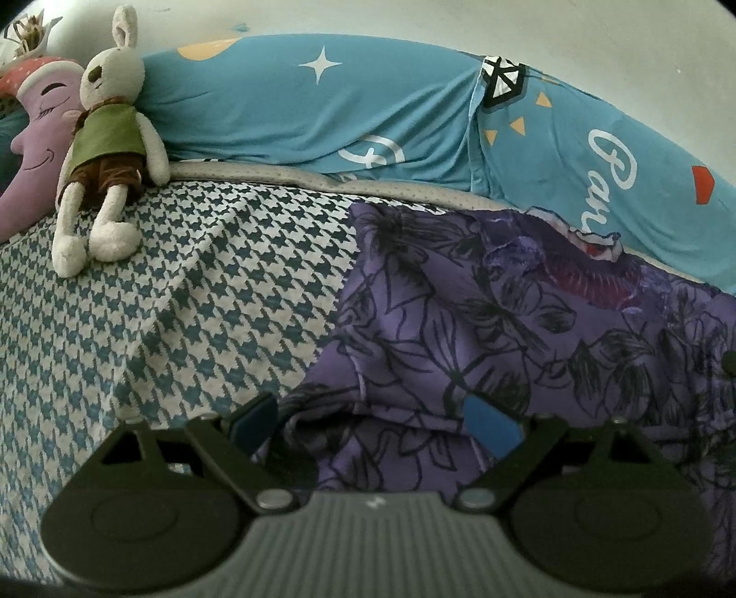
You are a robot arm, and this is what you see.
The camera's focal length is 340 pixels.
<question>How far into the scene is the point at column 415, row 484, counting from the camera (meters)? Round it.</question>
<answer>0.18 meters</answer>
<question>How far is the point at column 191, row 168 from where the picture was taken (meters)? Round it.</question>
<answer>0.37 meters</answer>
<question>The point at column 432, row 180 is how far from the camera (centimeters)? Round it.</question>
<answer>37 centimeters</answer>
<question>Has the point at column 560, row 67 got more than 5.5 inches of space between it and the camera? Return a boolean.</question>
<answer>true</answer>
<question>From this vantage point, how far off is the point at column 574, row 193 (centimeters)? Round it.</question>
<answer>35 centimeters</answer>
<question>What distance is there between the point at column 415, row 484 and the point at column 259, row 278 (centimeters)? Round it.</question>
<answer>20 centimeters</answer>
